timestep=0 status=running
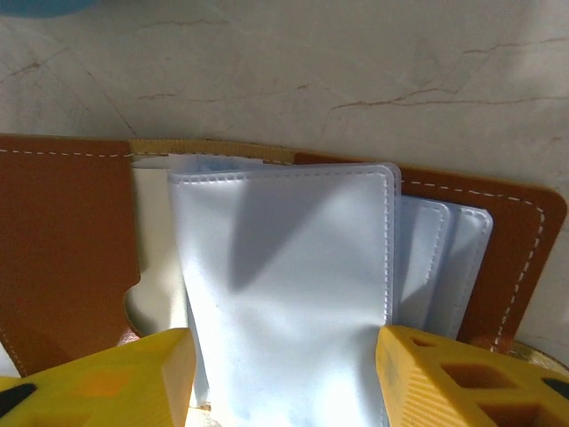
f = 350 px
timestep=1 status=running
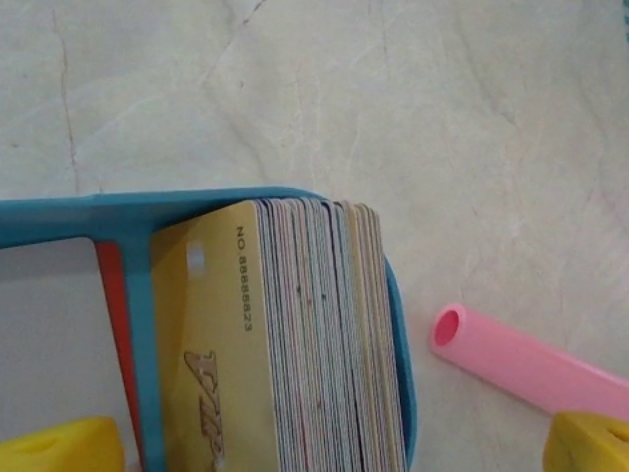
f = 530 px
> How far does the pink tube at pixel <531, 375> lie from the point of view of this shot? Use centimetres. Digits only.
21.5
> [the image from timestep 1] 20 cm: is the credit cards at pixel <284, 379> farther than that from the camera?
No.
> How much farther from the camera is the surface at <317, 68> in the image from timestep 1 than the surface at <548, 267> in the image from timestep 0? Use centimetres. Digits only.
12.8
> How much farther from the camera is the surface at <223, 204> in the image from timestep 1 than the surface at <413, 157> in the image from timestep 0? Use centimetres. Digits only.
5.7
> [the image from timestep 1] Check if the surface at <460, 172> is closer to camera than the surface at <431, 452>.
No.
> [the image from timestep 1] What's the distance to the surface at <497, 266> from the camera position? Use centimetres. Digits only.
24.2
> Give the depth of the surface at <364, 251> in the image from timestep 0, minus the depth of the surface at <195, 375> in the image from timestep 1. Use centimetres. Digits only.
-5.5
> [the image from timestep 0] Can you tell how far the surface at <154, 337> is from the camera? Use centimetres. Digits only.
8.4
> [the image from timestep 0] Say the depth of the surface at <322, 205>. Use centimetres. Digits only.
8.3
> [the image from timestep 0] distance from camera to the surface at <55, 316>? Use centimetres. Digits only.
12.4
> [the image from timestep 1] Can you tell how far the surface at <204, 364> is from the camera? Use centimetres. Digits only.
13.7
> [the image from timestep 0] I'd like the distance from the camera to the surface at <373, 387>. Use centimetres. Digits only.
10.0
